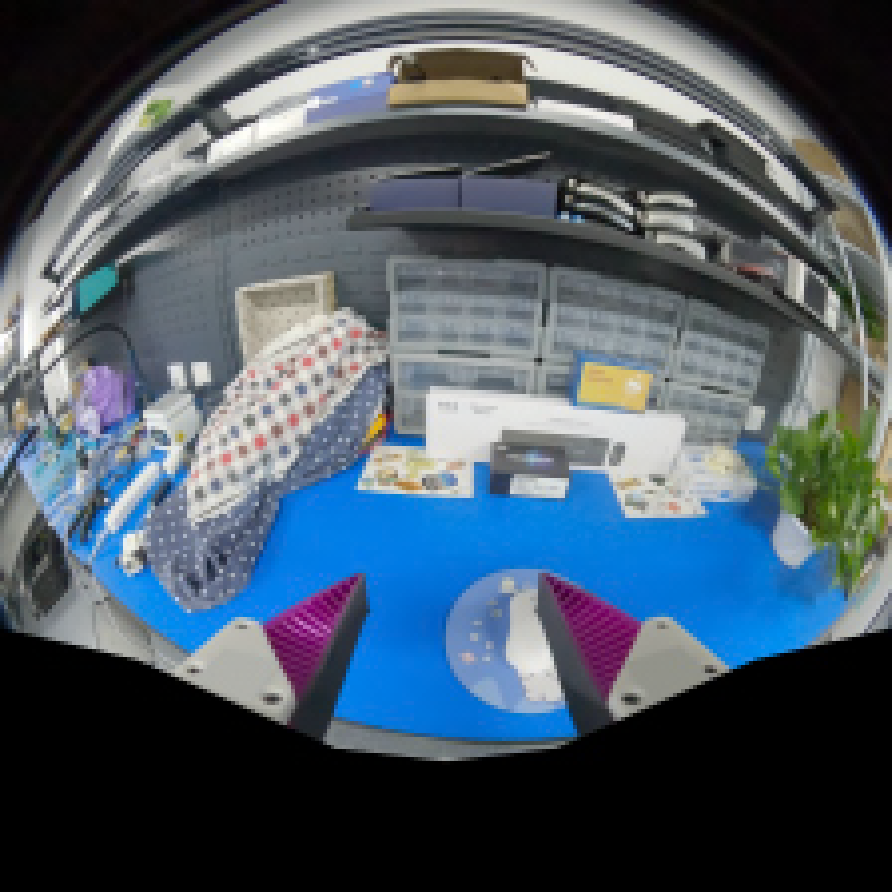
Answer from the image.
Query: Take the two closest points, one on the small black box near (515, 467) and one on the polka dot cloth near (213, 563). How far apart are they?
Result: 22.8 centimeters.
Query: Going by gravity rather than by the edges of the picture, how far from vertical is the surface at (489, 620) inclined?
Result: 89 deg.
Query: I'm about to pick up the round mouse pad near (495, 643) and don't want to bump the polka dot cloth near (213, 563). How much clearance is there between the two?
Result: 27.6 centimeters.
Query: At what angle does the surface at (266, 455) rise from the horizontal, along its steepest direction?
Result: 88 deg.
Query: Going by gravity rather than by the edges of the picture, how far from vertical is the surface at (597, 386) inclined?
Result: 1 deg.
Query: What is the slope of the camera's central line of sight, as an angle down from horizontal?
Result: 33 deg.
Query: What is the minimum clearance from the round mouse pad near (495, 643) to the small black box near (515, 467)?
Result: 16.5 centimeters.
